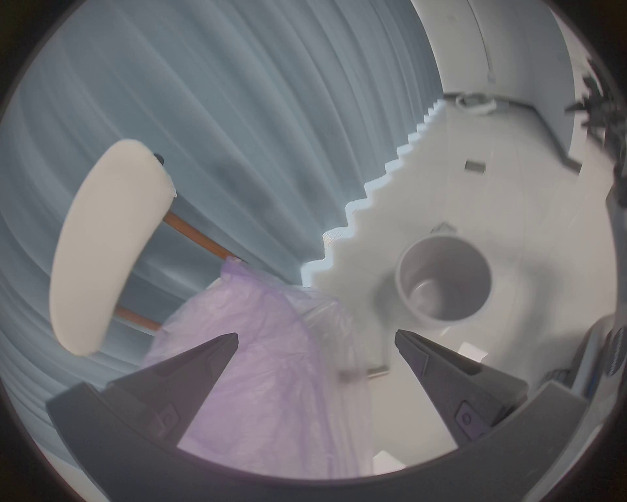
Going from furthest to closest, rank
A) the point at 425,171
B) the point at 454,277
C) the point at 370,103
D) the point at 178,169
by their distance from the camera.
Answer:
the point at 425,171, the point at 370,103, the point at 454,277, the point at 178,169

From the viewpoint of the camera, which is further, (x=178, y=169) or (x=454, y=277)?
(x=454, y=277)

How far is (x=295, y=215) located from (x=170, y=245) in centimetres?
45.0

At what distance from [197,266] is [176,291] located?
114 millimetres

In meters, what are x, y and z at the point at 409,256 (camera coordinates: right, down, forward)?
(0.264, 0.013, 0.425)

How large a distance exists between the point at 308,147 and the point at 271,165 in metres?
0.189

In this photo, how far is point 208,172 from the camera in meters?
0.420

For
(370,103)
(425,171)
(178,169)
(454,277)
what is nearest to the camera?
(178,169)

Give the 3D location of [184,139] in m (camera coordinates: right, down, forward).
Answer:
(-0.368, -0.321, 0.355)

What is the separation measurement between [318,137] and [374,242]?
52.3cm

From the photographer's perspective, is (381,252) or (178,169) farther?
(381,252)

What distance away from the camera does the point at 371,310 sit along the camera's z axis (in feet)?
2.067

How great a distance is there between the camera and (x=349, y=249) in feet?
2.769

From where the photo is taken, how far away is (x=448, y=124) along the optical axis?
89.3cm

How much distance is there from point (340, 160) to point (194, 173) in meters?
0.588

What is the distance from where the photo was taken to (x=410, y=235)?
27.11 inches

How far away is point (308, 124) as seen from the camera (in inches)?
21.13

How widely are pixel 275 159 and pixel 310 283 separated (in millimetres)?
593

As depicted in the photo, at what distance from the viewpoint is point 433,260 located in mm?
495

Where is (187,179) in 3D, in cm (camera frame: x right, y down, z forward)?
(-33.5, -19.1, 36.7)

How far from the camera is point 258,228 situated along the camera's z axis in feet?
1.862

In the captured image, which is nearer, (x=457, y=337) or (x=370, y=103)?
(x=457, y=337)

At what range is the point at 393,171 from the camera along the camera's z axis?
95.0cm
